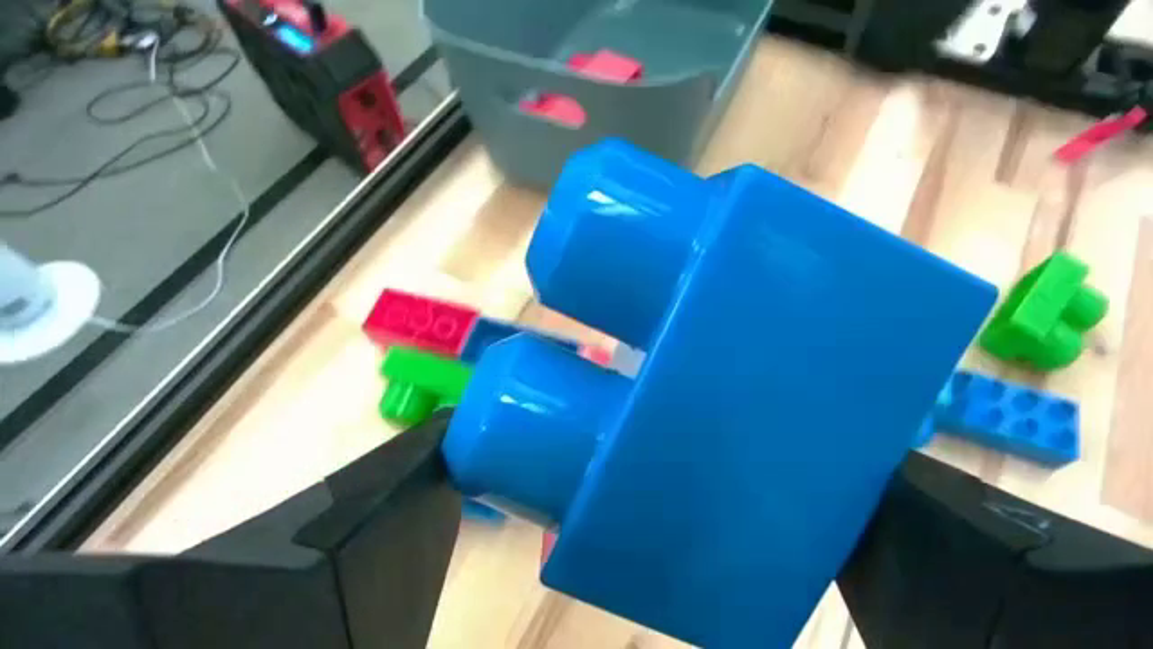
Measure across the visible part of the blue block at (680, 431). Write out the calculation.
Physical span ≈ 6.2 cm
Opposite edges: (594, 604), (801, 189)
Span in pixels = √((801 − 594)² + (604 − 189)²) = 464 px
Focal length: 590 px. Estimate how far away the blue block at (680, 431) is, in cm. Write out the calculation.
Distance from the camera = focal length × physical span / span in pixels = 590 × 6.2 / 464 = 7.9 cm
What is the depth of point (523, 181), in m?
0.418
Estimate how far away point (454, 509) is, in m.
0.097
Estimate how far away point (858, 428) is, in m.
0.075
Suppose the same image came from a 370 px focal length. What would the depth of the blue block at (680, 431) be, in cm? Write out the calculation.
Distance from the camera = focal length × physical span / span in pixels = 370 × 6.2 / 464 = 4.9 cm
